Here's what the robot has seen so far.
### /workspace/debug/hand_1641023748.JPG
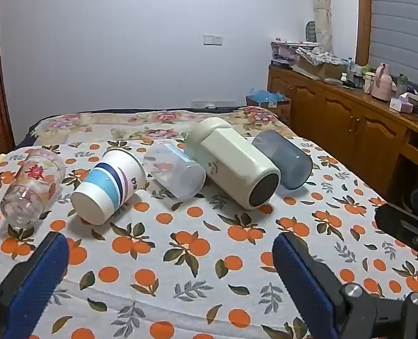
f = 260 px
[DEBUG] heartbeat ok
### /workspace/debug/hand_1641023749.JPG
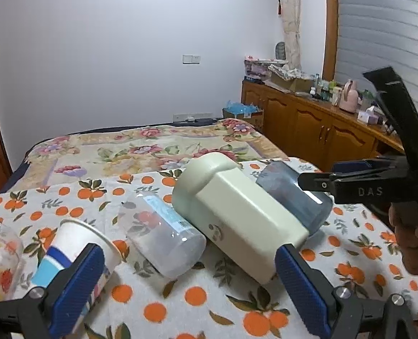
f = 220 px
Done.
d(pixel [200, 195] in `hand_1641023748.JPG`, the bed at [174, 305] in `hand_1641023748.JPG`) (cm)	18.2
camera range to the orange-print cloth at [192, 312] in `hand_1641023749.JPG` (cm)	16.8
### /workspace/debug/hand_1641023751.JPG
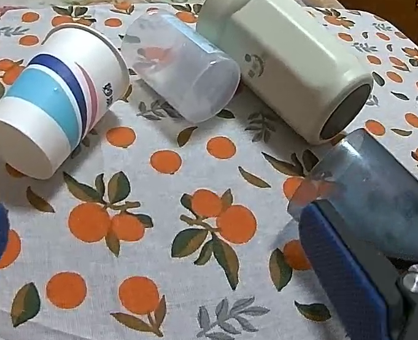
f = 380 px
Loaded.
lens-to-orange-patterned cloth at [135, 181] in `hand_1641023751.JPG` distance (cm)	23.4
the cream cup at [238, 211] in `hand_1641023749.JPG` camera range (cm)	19.5
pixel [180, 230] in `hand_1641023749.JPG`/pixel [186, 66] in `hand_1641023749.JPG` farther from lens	pixel [186, 66] in `hand_1641023749.JPG`
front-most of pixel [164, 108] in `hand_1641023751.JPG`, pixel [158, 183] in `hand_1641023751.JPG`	pixel [158, 183] in `hand_1641023751.JPG`
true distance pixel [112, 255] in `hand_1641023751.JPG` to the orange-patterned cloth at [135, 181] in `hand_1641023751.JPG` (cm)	5.4
